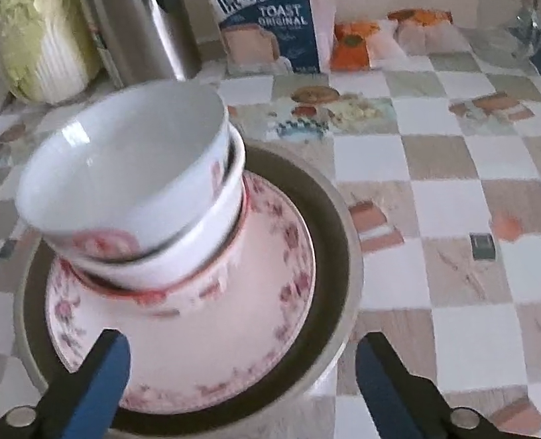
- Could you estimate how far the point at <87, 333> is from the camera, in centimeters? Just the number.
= 24.5
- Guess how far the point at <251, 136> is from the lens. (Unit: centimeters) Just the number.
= 40.9
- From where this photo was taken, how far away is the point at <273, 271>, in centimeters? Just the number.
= 26.5
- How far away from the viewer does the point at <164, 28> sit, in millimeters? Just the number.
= 443
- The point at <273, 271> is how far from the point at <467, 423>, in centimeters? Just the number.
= 20.1
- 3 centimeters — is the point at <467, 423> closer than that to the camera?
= No
